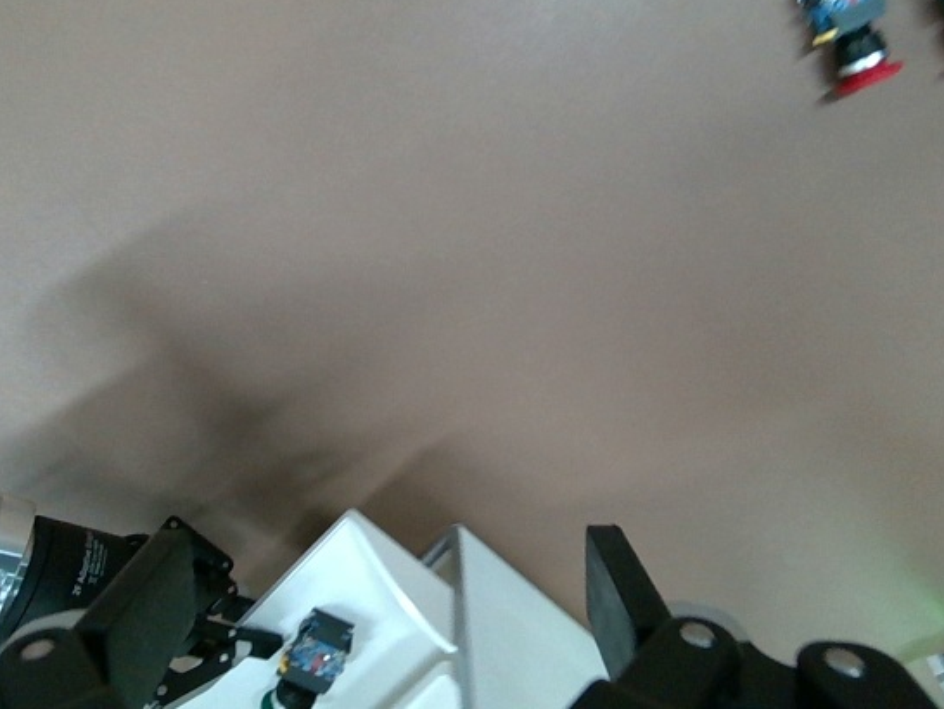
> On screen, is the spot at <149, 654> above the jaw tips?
No.
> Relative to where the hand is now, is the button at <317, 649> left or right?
Left.
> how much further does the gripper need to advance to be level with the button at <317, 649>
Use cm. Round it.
26 cm.
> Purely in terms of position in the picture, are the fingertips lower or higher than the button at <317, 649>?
Higher.
